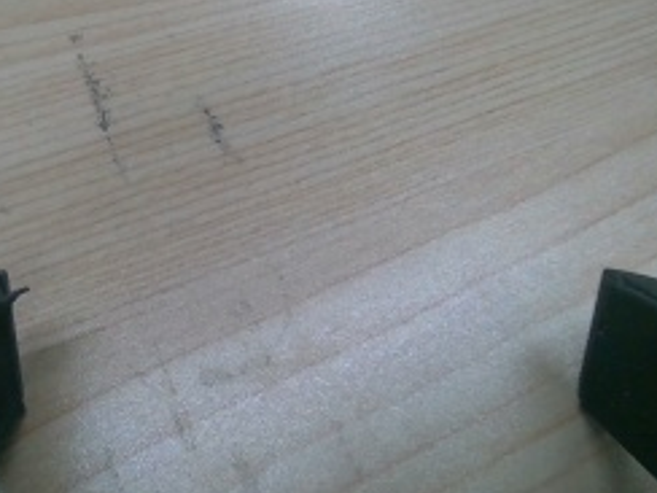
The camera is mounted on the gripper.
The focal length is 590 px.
Work out how far point column 585, row 224 is from the camera's viewpoint.

12.1 centimeters.

Compute the depth of point column 240, row 117 in camera coordinates.

12.3 centimeters.

In this photo, does point column 510, row 281 lie less than 7 centimeters from the point the shot was taken from? Yes or no?

No.

What's the depth to point column 267, row 146?

12.1 centimeters.

